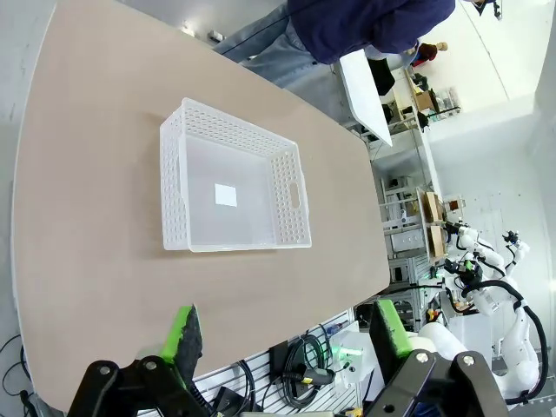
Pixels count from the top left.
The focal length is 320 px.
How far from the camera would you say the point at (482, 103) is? 353.3 cm
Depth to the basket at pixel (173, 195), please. 40.4 cm
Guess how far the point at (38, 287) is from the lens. 26.9 cm
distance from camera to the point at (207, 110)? 43.9 cm
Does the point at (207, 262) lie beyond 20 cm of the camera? yes
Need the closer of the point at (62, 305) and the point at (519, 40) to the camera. the point at (62, 305)
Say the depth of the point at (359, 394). 107.1 cm
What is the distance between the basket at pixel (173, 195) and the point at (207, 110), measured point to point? 13.7 cm
